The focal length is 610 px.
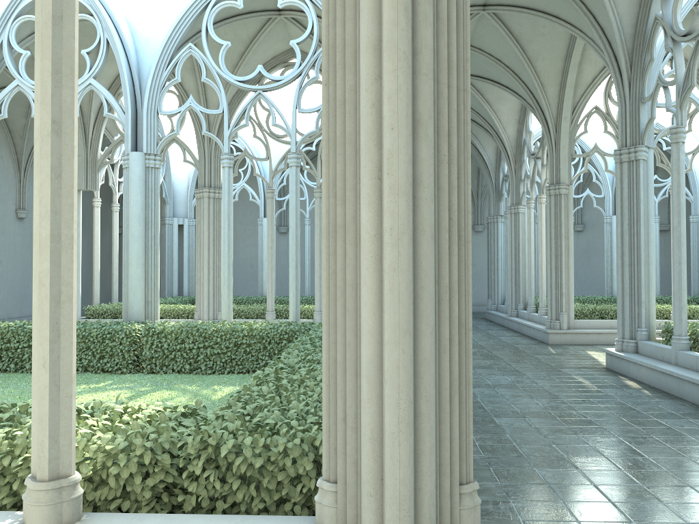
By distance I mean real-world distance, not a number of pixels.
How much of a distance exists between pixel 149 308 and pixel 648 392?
8.64 m

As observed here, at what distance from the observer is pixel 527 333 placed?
17548 mm

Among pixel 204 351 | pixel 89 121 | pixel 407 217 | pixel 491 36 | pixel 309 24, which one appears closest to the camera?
pixel 407 217

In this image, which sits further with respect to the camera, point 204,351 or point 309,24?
point 309,24

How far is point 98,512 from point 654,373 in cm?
884

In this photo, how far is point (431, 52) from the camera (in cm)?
270

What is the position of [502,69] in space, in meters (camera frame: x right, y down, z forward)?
(4.00, -5.06, 15.88)

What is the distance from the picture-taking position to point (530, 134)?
61.5 ft

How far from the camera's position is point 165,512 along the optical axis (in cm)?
323

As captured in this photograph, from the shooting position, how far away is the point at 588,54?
14.7 m

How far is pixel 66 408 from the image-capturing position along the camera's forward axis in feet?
9.54

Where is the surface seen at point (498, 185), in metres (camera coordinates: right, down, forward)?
(5.78, -2.98, 23.46)

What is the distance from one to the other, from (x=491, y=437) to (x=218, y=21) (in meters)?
10.2

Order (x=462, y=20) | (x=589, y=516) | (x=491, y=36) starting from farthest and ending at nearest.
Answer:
(x=491, y=36) → (x=589, y=516) → (x=462, y=20)

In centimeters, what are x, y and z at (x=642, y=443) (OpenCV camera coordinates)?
(304, 189, 630)

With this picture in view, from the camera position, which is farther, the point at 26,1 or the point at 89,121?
the point at 89,121

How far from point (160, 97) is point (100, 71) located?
1.32 meters

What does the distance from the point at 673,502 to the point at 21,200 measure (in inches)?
860

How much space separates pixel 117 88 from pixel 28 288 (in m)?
9.35

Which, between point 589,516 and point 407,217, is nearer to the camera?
point 407,217

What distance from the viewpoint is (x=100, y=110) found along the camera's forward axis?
1627 centimetres

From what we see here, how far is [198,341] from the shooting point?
34.2ft

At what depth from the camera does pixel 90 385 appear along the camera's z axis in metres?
9.28
